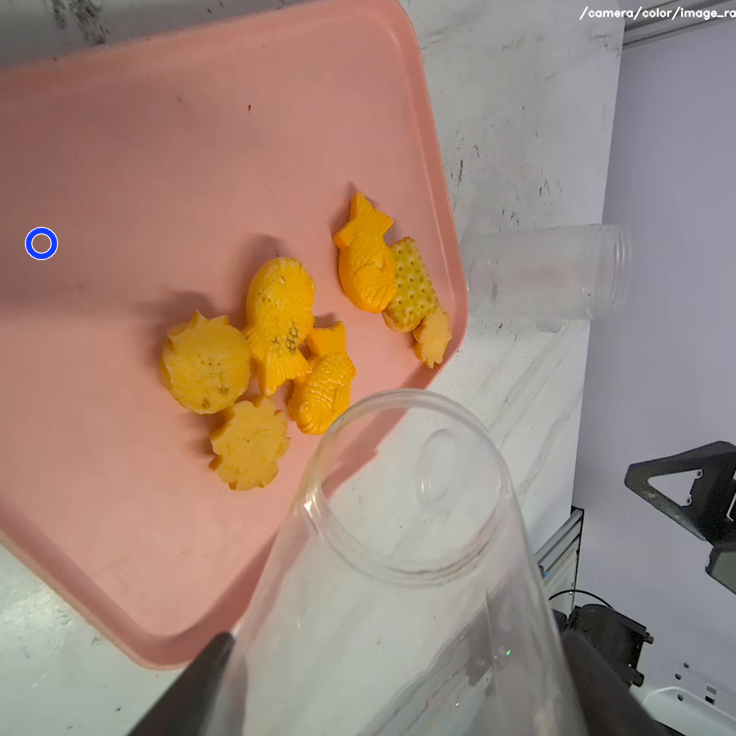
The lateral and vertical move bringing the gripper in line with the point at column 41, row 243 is 12.4 cm to the left and 6.2 cm up.
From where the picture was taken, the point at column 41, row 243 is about 15.8 cm away.
